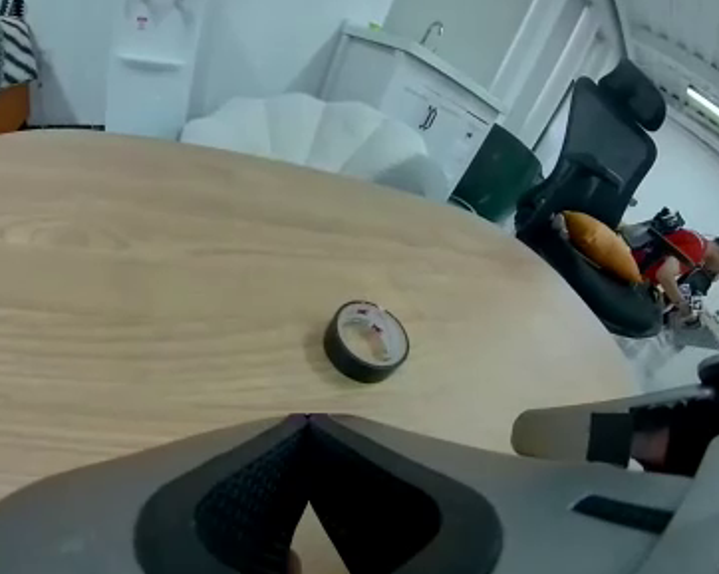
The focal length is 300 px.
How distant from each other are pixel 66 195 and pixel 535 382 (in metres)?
0.442

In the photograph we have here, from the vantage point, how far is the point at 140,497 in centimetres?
4.9

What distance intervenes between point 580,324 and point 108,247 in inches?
23.40

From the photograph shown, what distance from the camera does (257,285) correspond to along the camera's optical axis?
0.199m

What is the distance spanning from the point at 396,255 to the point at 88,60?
4.518 ft

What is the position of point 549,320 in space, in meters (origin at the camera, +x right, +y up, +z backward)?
(0.255, -0.046, -0.383)

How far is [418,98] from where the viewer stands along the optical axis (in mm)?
1230

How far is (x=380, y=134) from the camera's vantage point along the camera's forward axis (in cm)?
104.0

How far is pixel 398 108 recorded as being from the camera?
1215 mm

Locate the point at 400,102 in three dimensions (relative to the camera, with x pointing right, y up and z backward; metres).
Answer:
(0.201, 0.800, -1.192)

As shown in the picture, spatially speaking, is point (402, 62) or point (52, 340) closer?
point (52, 340)

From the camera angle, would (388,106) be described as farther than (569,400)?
Yes

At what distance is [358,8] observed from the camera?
1145mm

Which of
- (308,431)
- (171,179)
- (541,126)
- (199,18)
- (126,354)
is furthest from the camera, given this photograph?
(541,126)

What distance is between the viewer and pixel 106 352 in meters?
0.116

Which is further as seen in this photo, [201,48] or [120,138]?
[201,48]

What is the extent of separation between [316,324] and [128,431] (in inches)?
5.01

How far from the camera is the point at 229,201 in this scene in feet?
0.833

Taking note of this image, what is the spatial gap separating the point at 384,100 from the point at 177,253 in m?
1.250

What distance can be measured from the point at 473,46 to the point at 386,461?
2.666m

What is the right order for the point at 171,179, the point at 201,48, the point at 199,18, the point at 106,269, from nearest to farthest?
the point at 106,269
the point at 171,179
the point at 199,18
the point at 201,48

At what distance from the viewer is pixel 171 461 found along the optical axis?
66mm

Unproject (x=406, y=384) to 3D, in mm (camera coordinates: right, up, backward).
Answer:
(32, -64, -198)
